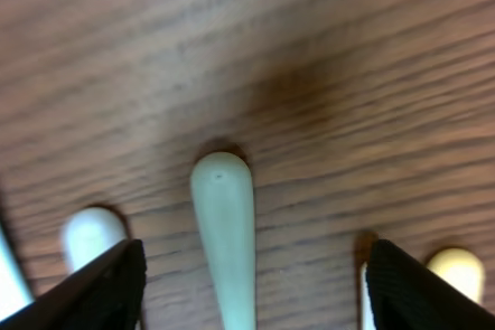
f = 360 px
Query: Verify: TCP axis passes within 0.01 metres of the green handle seen at 223,229.
Result: No.
Query: How far must the jaws travel forward to reach the level of the green handle seen at 223,229 (meters)? Round it.
Result: 0.04 metres.
